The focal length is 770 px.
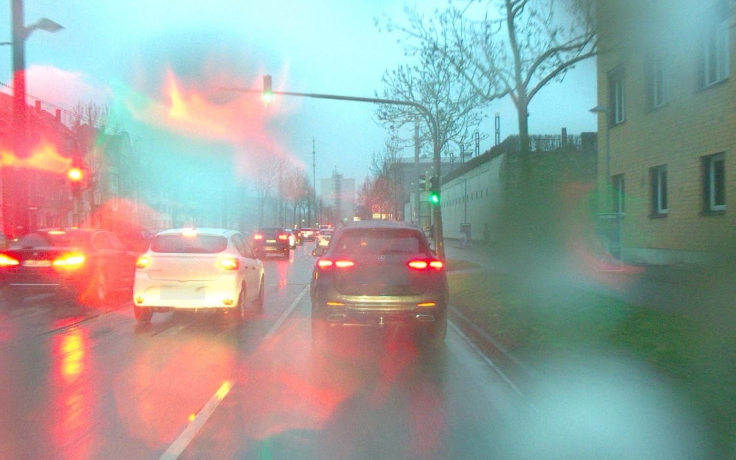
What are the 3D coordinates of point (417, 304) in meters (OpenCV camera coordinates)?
(0.61, 0.89, 9.56)

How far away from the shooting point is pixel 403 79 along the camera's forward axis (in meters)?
27.8

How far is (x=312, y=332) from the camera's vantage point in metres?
9.43

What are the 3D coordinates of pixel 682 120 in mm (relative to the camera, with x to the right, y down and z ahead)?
(9262, -3063, 22532)

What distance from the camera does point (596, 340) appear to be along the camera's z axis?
914cm

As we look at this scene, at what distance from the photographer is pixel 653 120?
81.2 feet

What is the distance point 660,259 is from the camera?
24.5 metres

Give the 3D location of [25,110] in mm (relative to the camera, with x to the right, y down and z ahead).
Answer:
(-8467, -2813, 19232)

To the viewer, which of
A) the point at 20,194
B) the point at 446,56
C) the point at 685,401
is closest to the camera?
the point at 685,401

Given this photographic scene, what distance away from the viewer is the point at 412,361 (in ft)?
31.1

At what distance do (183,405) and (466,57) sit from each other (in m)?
9.69

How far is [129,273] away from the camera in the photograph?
11.7m

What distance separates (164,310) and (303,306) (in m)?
3.07

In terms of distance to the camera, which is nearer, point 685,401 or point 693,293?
point 685,401

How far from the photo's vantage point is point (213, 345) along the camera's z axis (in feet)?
38.4

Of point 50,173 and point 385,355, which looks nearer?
point 385,355

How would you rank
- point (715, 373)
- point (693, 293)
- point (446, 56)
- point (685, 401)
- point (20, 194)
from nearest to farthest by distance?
point (685, 401) < point (715, 373) < point (693, 293) < point (446, 56) < point (20, 194)

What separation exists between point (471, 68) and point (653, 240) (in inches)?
437

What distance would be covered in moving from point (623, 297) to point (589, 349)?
4.82 m

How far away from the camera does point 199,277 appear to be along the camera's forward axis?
38.4ft

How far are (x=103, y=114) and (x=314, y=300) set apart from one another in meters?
53.9

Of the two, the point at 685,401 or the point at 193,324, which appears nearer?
the point at 685,401

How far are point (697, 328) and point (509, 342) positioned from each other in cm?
233
